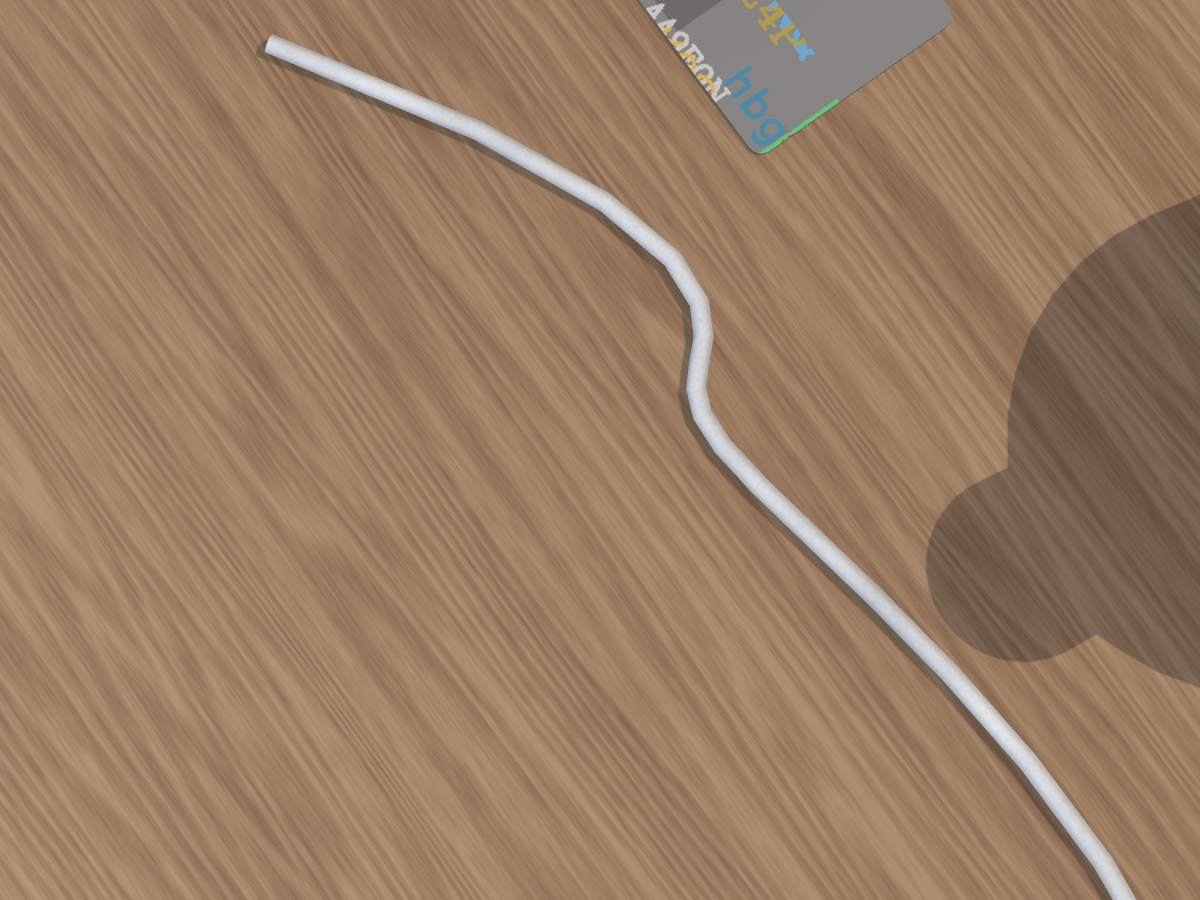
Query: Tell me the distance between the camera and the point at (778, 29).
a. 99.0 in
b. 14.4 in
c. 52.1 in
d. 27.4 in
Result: d
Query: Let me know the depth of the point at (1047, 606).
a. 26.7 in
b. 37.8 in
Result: a
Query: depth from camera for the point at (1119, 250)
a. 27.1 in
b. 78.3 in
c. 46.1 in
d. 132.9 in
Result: a
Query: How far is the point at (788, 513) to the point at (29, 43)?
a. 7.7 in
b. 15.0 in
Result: a
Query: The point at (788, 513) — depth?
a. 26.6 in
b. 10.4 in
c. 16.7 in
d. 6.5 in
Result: a
